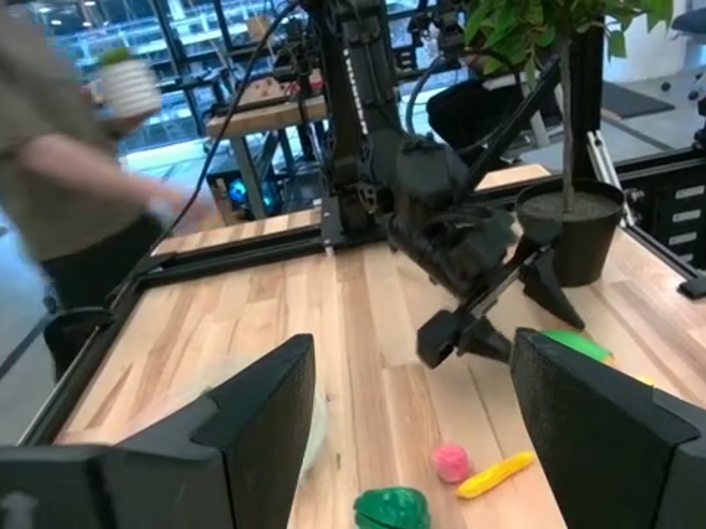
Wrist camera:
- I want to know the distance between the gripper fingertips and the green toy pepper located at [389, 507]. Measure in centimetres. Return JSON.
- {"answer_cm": 26.3}
